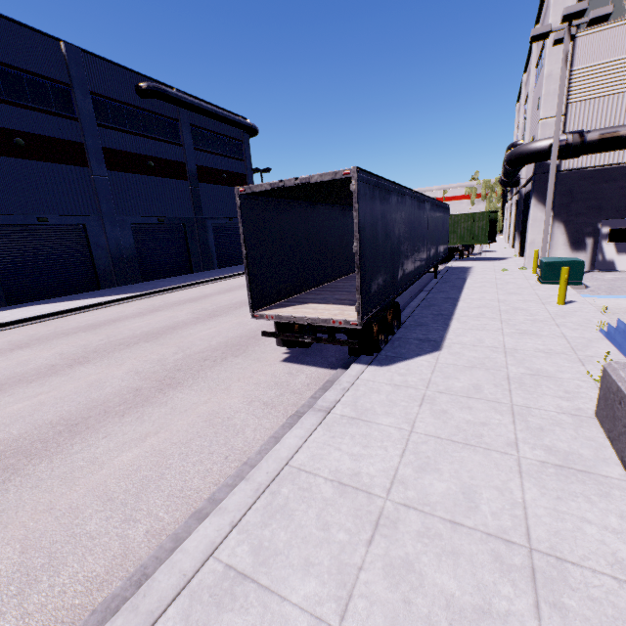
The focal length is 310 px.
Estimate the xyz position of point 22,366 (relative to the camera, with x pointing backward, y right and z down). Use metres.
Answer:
(-8.70, -8.08, 1.48)

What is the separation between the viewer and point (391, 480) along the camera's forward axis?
3.52 meters

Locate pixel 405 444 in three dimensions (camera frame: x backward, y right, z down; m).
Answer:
(-4.09, 1.21, 1.72)

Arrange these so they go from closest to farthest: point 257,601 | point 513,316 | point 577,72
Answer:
point 257,601 → point 513,316 → point 577,72

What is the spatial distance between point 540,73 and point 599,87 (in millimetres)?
5071

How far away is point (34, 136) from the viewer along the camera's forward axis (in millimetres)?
18016

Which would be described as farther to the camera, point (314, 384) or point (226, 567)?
point (314, 384)

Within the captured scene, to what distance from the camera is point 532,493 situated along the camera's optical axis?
10.6 feet

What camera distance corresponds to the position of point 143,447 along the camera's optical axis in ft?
15.9

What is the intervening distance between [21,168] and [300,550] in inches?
954

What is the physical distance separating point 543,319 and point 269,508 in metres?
8.93

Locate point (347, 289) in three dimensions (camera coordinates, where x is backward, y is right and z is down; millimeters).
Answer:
(-9352, 1037, -716)

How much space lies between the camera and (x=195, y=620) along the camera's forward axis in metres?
2.35

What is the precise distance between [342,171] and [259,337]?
5754mm

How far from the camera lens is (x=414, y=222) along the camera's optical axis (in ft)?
31.9

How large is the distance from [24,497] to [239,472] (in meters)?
2.74

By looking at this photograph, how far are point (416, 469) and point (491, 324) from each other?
636 centimetres

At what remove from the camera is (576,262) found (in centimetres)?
1233

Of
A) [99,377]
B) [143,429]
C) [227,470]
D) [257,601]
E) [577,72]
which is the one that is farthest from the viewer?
[577,72]

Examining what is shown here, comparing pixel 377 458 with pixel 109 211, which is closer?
pixel 377 458

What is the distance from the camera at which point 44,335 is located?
1181 cm

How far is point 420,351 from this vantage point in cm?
707

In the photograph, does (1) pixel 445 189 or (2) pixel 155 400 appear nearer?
(2) pixel 155 400
